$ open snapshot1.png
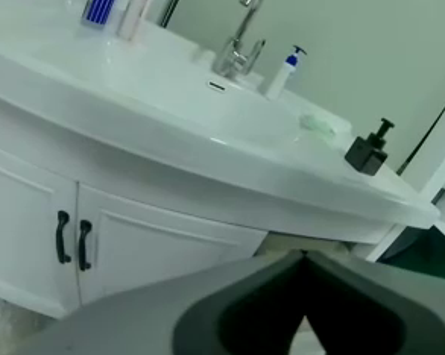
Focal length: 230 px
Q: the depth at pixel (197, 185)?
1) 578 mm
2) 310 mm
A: 2
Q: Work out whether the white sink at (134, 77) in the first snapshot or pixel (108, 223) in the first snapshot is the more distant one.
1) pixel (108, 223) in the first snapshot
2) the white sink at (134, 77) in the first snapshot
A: 2
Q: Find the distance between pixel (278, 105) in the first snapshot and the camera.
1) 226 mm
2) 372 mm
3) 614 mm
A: 3
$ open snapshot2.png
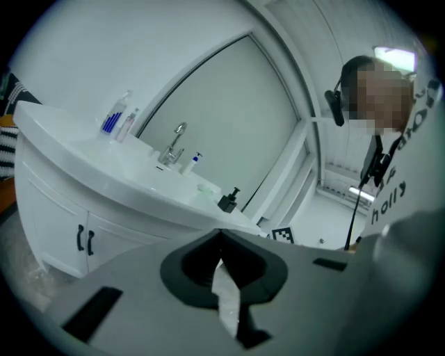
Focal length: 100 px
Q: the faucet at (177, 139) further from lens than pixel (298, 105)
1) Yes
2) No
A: 2
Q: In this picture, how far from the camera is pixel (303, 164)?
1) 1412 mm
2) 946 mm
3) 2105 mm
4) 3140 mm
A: 3
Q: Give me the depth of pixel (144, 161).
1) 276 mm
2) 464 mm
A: 2
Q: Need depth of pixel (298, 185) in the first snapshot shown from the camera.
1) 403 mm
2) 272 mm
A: 2
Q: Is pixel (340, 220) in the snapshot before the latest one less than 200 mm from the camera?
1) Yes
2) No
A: 2
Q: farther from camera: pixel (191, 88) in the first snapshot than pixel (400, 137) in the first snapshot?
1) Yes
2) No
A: 2
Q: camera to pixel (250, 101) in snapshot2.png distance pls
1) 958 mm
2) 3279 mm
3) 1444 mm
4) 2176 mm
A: 1
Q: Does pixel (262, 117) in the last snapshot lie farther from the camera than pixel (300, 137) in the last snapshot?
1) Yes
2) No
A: 2
